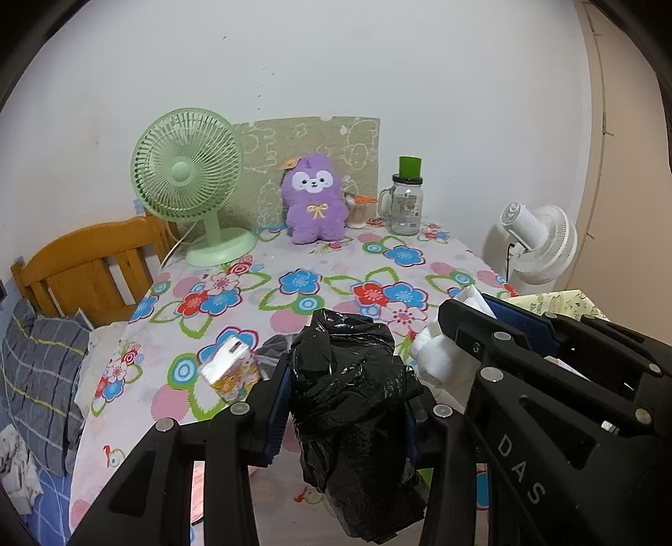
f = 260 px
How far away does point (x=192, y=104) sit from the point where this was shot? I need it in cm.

The depth is 42.1 cm.

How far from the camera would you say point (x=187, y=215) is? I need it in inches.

Estimated at 15.9 in.

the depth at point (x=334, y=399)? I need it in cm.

9.0 cm or so.

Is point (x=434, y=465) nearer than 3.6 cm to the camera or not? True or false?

False.

